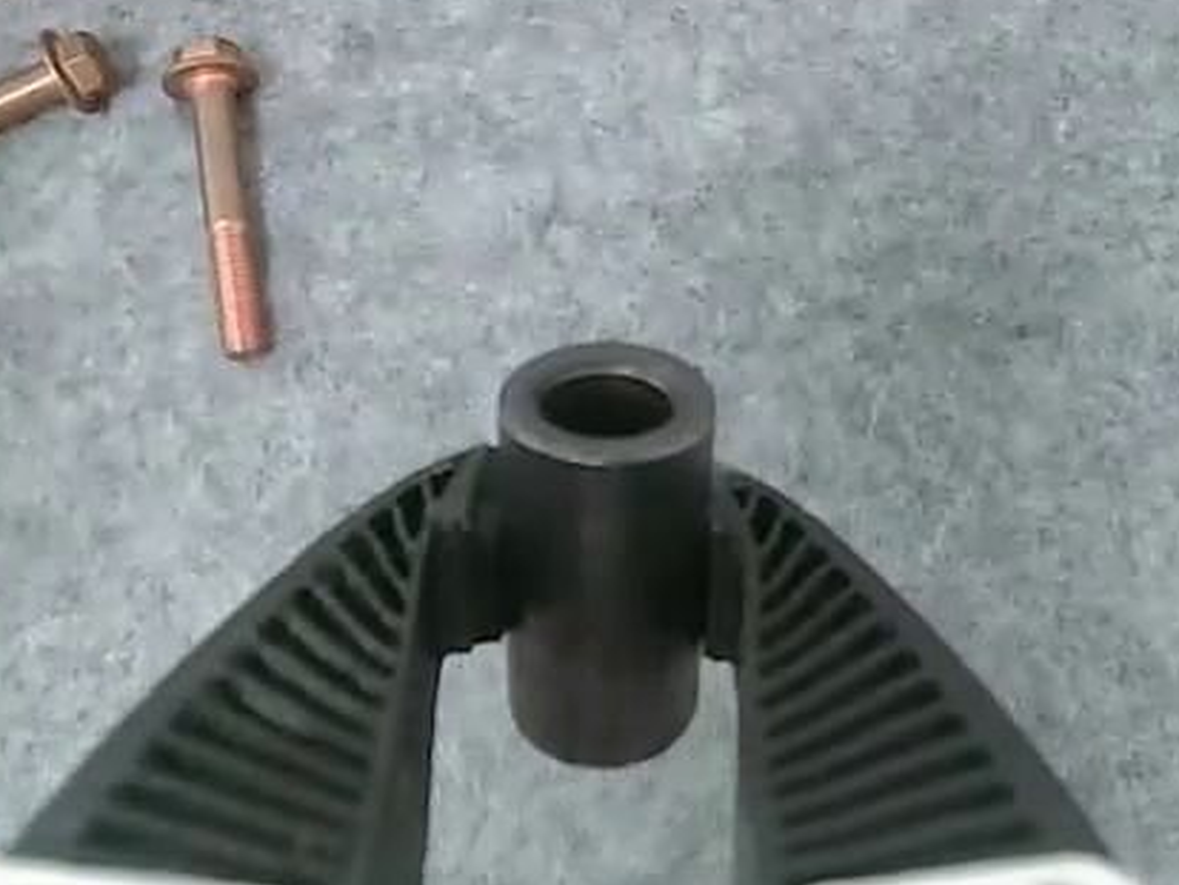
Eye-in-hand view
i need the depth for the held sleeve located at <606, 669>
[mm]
Looks like 125 millimetres.
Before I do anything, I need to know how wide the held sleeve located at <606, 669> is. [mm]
Maybe 20 millimetres.
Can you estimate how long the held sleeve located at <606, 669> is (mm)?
43 millimetres.
